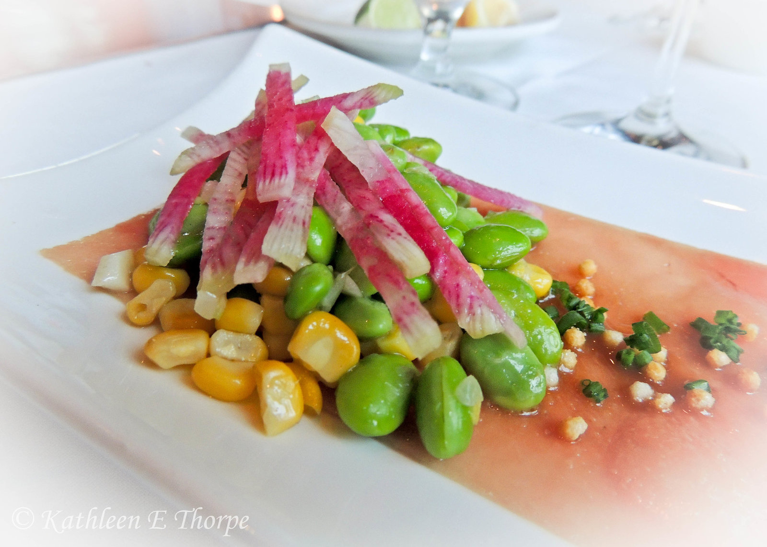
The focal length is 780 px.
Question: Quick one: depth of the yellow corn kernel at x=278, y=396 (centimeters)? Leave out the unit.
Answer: 12.7

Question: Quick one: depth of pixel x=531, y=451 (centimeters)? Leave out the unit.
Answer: 13.2

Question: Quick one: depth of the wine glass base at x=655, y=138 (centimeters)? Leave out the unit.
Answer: 24.3

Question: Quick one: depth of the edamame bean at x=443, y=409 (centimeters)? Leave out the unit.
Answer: 12.5

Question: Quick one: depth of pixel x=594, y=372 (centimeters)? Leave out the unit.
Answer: 15.1

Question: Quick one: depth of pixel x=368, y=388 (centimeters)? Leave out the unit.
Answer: 12.9

